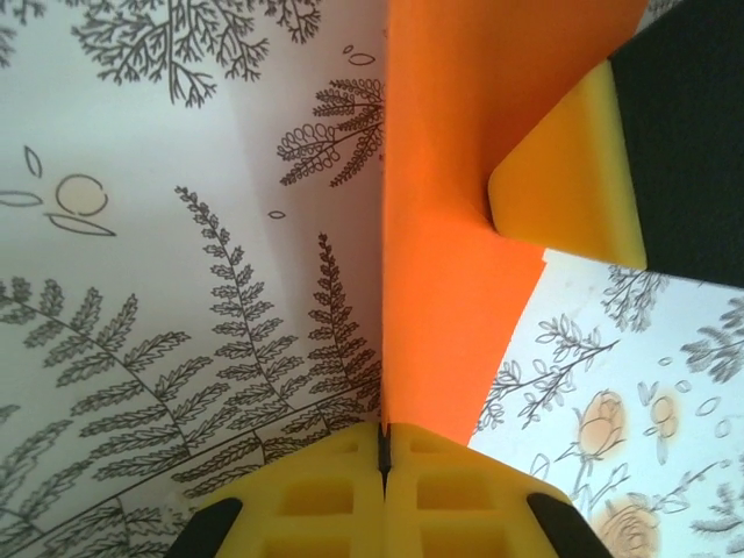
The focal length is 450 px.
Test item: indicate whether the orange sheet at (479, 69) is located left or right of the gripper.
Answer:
To line up with the orange sheet at (479, 69), the gripper must shift right.
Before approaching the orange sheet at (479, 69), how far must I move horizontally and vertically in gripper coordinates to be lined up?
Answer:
The alignment correction needed for the orange sheet at (479, 69) in the gripper's own frame is 2.3 cm right and 7.0 cm up.
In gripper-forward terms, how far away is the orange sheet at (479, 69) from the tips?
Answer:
Moving straight along its axis, the tool tip reaches the level of the orange sheet at (479, 69) after 5.1 cm.
